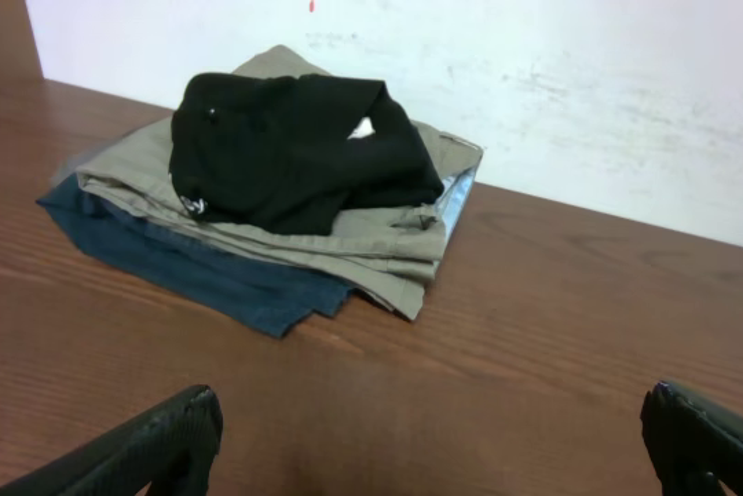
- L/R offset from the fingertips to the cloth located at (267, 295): Left 0.121 meters
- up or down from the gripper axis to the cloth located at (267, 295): Down
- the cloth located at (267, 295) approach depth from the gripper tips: 0.206 meters
